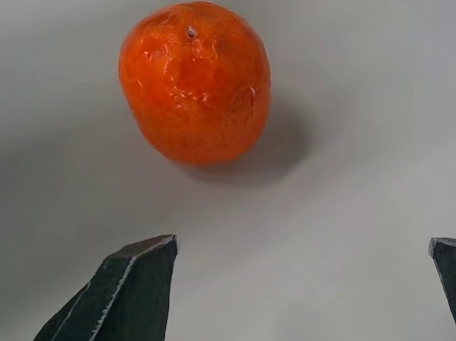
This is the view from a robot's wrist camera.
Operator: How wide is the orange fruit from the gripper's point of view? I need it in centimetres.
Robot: That'd be about 6.3 cm.
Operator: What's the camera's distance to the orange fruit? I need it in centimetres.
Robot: It's 15.4 cm away.
